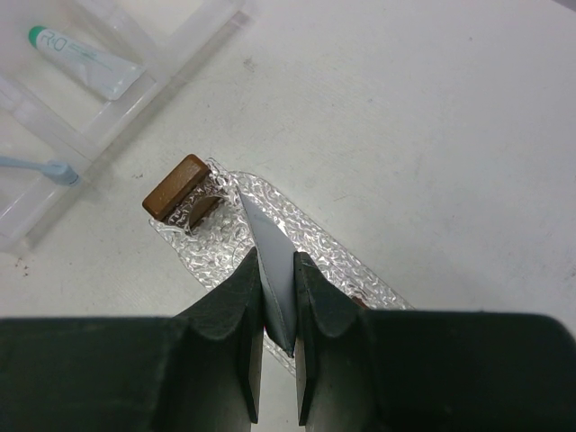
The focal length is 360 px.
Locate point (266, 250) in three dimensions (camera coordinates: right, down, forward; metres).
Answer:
(-0.007, 0.012, 0.120)

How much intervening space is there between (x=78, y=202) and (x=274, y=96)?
239 millimetres

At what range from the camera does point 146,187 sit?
373 millimetres

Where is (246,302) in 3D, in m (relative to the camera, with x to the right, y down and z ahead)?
(-0.010, 0.022, 0.088)

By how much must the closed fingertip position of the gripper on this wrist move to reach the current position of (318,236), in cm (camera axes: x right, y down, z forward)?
(3.4, 0.2, 19.4)

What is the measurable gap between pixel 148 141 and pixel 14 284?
0.20m

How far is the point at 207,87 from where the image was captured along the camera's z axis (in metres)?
0.40

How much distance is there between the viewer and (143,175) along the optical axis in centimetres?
37.7

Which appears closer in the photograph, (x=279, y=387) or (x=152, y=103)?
(x=279, y=387)

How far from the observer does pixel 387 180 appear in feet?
1.16

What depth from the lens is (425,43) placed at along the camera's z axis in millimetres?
385

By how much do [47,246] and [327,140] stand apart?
31.3 cm

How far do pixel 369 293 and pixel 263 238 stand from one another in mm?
231

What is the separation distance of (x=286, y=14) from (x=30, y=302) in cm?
41.7

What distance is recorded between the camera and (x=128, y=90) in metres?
0.35

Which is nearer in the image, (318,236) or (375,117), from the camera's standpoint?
(318,236)

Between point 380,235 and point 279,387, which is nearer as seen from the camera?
point 279,387

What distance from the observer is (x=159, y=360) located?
0.107 ft

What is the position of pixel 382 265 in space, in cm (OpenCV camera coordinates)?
(9.0, 4.8, 33.3)

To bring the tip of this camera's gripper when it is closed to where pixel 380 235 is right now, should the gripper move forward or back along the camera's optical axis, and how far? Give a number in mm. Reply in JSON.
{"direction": "forward", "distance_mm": 191}

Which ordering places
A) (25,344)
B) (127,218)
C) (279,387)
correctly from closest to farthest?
1. (25,344)
2. (279,387)
3. (127,218)

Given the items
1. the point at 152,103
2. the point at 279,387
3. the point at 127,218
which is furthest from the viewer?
the point at 152,103

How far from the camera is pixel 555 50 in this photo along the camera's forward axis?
369 mm

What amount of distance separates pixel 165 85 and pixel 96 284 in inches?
8.57

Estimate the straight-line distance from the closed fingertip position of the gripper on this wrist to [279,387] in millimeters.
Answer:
215

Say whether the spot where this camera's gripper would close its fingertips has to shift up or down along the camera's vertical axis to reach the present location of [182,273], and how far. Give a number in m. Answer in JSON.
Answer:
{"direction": "down", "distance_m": 0.039}

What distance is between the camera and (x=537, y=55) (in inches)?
14.56
